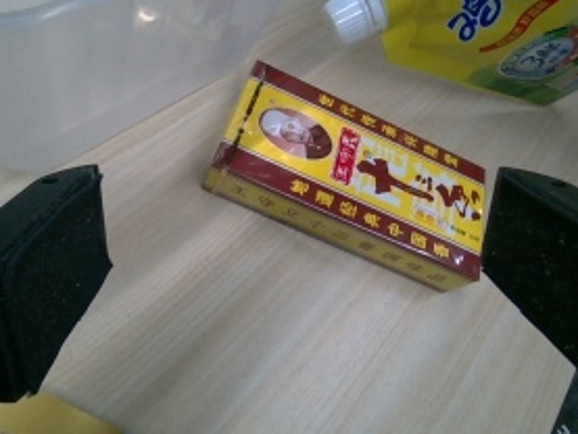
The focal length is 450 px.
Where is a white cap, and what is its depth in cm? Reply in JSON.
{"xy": [353, 9], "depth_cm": 19.2}
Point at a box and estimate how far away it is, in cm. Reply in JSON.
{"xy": [316, 163], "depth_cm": 18.6}
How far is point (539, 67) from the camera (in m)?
0.24
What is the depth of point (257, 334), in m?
0.17
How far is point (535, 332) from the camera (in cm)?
21.2
